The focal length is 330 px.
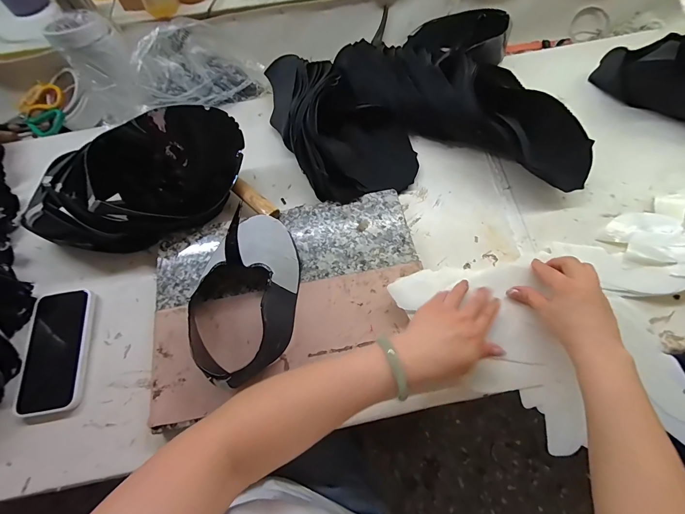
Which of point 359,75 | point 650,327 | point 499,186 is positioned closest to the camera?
point 650,327

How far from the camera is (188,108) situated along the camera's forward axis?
47.2 centimetres

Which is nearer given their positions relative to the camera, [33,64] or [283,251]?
[283,251]

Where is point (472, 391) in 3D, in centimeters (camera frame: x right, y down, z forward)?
(16.6, 17.2, 41.8)

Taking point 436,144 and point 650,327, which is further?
point 436,144

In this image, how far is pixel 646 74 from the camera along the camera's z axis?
55.4 centimetres

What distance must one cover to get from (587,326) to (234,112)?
648mm

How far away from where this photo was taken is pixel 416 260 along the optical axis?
47.1cm

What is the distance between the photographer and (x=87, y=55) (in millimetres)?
549

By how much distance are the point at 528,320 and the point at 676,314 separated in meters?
0.206

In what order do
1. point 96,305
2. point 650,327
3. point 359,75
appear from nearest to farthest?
point 650,327 → point 96,305 → point 359,75

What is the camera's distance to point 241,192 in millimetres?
516

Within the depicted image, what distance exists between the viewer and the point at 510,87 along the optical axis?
1.719ft

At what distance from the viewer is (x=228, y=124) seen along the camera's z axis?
19.52 inches

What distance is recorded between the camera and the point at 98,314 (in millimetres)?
477

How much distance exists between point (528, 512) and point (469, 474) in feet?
0.590

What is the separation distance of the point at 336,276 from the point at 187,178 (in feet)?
0.940

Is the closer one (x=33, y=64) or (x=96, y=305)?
(x=96, y=305)

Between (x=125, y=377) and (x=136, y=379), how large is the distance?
1.7 centimetres

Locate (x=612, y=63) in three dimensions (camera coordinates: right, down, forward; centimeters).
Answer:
(48.8, -35.0, 59.1)

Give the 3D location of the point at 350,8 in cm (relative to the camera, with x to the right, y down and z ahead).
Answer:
(1.7, -49.7, 65.6)

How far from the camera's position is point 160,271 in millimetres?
484

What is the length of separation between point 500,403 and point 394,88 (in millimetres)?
1012
